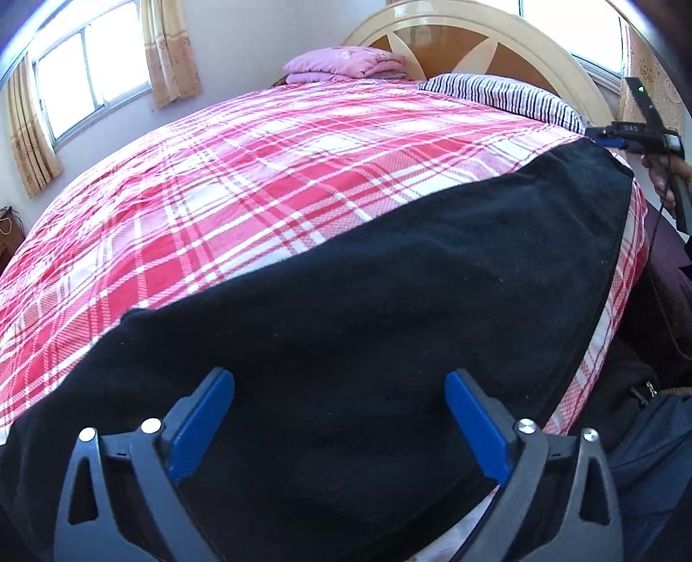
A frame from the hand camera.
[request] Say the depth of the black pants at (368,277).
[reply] 13.6 centimetres
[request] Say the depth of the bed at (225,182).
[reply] 25.5 centimetres
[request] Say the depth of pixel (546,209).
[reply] 17.8 centimetres
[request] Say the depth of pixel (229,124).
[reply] 47.2 centimetres
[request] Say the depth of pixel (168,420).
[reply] 6.5 centimetres
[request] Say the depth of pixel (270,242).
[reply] 17.5 centimetres
